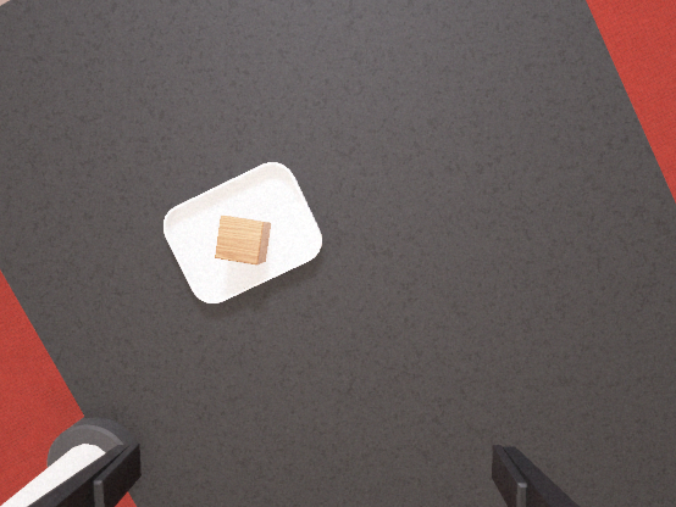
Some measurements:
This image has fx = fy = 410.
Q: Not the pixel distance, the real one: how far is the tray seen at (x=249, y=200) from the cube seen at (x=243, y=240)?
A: roughly 0.058 m
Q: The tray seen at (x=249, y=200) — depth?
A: roughly 0.425 m
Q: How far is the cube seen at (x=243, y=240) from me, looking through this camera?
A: roughly 0.386 m
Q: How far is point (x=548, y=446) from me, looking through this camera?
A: roughly 0.438 m
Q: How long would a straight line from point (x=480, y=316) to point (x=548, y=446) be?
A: roughly 0.163 m
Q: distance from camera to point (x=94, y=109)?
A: roughly 0.425 m
